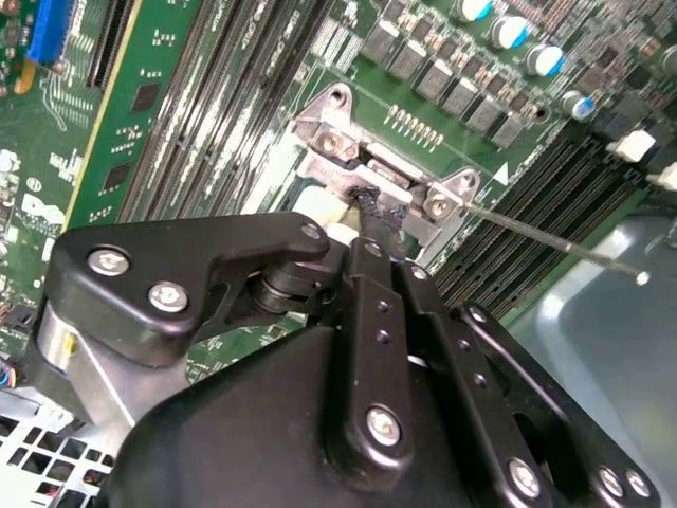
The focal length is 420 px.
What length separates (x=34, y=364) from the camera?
3.07 inches

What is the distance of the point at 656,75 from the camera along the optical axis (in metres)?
0.135

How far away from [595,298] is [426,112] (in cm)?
9.9

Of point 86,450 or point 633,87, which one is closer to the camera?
point 633,87

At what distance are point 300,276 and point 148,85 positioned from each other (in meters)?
0.073

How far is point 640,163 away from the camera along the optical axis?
133mm

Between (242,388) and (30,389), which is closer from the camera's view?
(242,388)

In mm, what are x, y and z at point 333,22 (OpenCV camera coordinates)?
(-1, -70, 128)

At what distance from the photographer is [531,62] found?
0.130 metres

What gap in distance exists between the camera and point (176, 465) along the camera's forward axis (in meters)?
0.050

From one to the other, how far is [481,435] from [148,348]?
0.056 meters

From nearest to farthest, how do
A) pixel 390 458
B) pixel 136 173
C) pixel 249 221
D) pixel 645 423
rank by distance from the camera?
pixel 390 458 → pixel 249 221 → pixel 645 423 → pixel 136 173

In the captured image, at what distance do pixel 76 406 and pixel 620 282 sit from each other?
6.92 inches

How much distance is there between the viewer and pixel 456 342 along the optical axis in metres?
0.093

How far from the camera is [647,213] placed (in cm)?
15.7

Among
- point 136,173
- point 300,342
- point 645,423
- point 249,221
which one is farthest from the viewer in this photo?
point 136,173

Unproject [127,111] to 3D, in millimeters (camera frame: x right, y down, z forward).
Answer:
(-60, -41, 120)

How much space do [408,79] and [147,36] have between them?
7.6cm

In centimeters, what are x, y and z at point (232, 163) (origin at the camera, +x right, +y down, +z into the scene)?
(-3.7, -3.2, 15.0)

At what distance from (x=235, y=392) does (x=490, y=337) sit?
74 mm

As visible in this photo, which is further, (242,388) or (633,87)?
(633,87)

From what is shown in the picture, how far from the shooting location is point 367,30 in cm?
12.9

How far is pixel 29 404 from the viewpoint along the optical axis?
0.817ft
